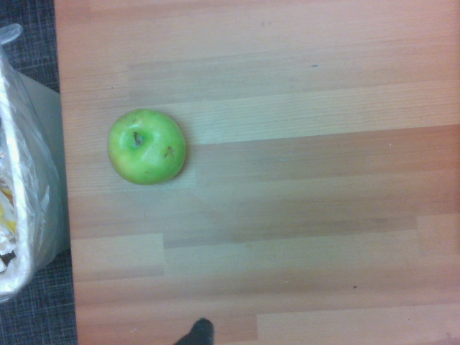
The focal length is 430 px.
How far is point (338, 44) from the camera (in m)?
0.400
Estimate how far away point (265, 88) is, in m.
0.402
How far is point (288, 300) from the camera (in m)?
0.396
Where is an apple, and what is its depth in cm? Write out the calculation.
Pixel: (146, 146)
Edge pixels: (108, 146), (185, 146)
Apparent size = 185 − 108 = 77 px
Real size ≈ 6.5 cm
Distance = focal length × real size ÷ apparent size = 430 × 6.5 ÷ 77 = 36.3 cm
